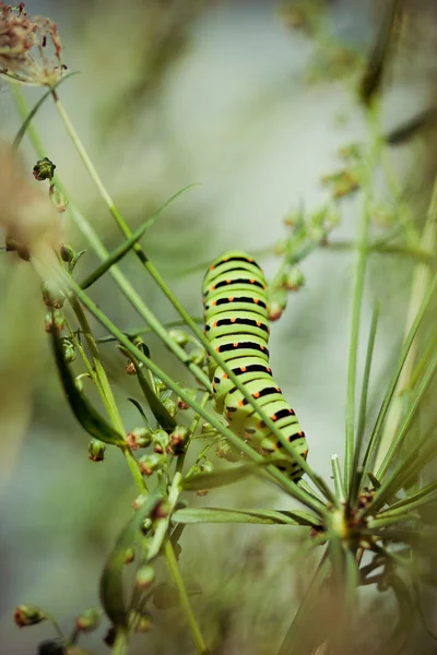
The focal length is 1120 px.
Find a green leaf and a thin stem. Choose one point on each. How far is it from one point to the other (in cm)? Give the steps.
Green leaf: pixel (244, 516), depth ≈ 14.8 cm
Thin stem: pixel (177, 305), depth ≈ 14.8 cm
Offset in the image plane ≈ 2.9 cm
Depth offset = 14.8 - 14.8 = 0.0 cm
Straight-line distance = sqrt(offset in the image plane^2 + depth offset^2) = sqrt(2.9^2 + 0.0^2) = 2.9 cm
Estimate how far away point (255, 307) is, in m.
0.177
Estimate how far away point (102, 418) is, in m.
0.142
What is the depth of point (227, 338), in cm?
17.1
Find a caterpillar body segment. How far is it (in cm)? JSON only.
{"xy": [246, 357], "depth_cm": 17.1}
